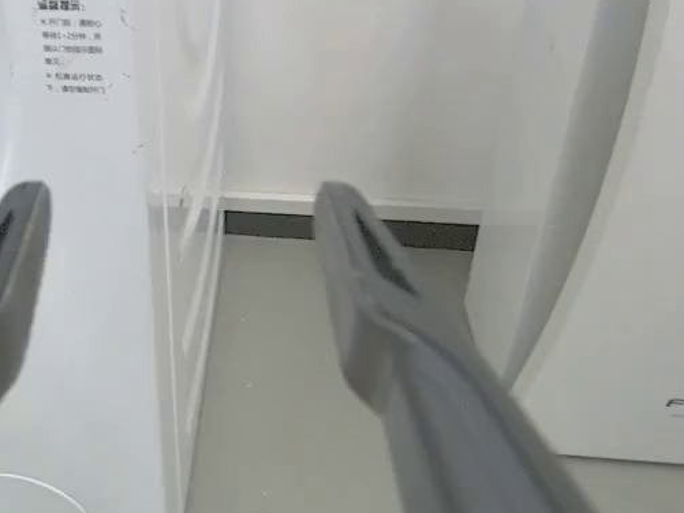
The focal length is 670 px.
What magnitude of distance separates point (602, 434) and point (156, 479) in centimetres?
43.6

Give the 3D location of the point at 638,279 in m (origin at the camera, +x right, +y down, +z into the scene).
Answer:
(0.220, 0.014, 0.588)

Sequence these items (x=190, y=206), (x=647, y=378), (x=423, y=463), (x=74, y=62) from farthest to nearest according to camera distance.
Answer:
(x=647, y=378)
(x=190, y=206)
(x=74, y=62)
(x=423, y=463)

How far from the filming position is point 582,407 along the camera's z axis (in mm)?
692

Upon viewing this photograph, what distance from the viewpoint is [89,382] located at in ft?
1.370

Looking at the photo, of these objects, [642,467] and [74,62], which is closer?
[74,62]

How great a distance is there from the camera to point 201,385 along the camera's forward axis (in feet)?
2.415

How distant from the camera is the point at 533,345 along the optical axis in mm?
689

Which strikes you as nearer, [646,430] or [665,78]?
[665,78]

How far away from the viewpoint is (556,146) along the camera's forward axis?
583mm

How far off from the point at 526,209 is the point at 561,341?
11.5cm

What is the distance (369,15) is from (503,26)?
15.3 cm

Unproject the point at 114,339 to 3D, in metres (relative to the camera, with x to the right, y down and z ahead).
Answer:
(-0.136, 0.051, 0.397)

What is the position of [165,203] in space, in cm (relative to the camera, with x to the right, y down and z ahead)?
(-10.4, -3.1, 39.3)

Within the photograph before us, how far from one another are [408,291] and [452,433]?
0.071ft

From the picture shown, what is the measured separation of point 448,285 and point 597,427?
27.4 cm

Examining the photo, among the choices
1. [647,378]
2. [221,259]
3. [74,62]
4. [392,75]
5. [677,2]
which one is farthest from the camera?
[221,259]

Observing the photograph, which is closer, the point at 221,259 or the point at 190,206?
the point at 190,206

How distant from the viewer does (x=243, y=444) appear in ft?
2.327

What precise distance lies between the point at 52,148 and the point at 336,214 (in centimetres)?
25.9

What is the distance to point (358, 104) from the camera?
0.882 m

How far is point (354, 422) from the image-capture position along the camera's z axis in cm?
75.6

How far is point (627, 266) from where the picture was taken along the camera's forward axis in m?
0.580
